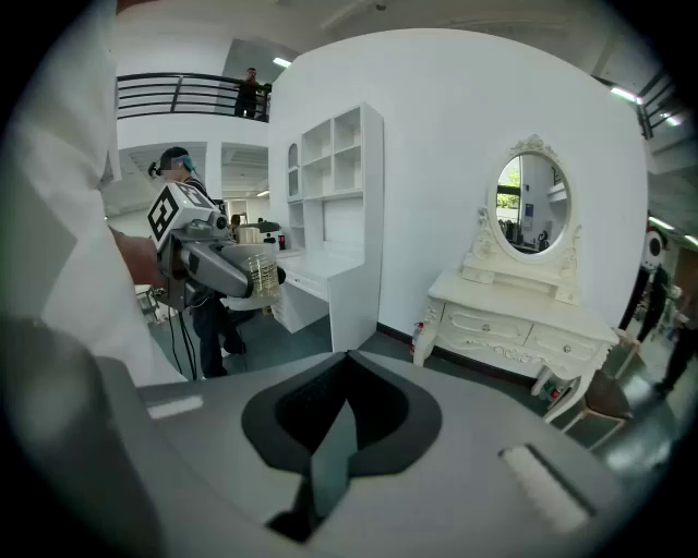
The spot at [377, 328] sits 164.3 cm from the camera.
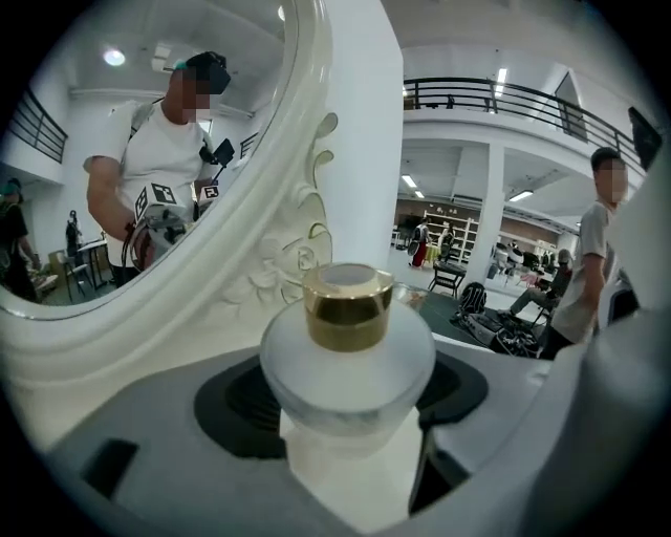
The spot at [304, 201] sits 21.2 cm from the camera.
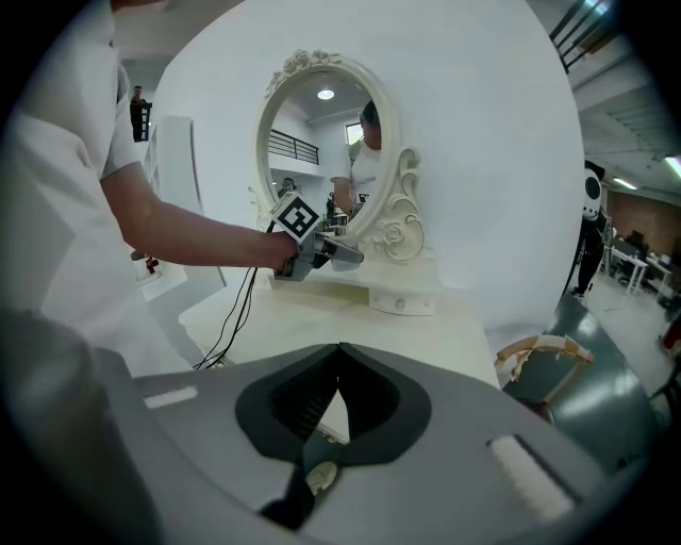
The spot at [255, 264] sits 26.3 cm from the camera.
